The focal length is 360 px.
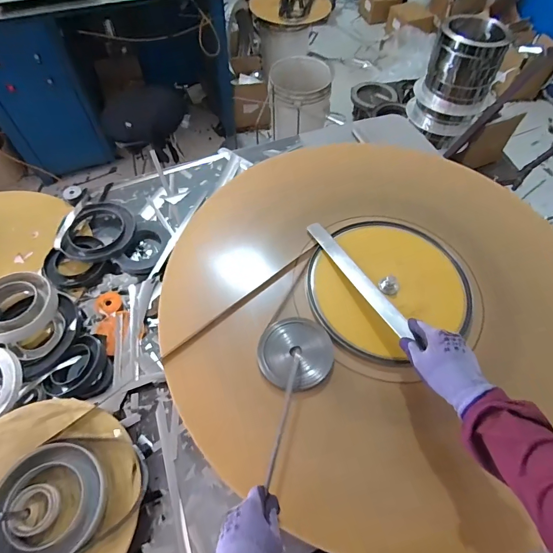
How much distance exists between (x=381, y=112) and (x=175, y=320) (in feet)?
5.723

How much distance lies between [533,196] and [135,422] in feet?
7.371

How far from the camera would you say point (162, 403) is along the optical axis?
0.615 meters

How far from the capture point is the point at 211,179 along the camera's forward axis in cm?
90.8

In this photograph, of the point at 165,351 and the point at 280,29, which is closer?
the point at 165,351

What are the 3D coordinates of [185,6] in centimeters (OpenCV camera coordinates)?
(-38.7, -115.2, 155.2)

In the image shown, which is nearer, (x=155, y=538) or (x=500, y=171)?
(x=155, y=538)

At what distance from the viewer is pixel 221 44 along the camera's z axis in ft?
5.532

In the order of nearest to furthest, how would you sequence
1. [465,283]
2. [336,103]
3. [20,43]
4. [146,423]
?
[146,423], [465,283], [20,43], [336,103]

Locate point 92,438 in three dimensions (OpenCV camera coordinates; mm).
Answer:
(-275, 243, 539)

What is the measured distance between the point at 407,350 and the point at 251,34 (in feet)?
7.833

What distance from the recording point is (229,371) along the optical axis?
1.933 feet

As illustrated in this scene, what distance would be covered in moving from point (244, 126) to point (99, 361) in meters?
1.823

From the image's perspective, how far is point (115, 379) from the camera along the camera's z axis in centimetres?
62.7

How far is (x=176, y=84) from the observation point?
2.396 m

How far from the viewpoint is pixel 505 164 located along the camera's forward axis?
1.759 m

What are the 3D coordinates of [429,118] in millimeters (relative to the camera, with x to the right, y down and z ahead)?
(636, -656, 1476)

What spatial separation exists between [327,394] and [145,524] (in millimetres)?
329

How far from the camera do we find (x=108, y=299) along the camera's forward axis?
71.1cm

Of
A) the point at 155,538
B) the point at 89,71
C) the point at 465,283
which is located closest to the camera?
the point at 155,538

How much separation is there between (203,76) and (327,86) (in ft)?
3.255

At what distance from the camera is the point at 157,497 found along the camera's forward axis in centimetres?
54.5

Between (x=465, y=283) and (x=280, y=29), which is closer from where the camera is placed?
(x=465, y=283)
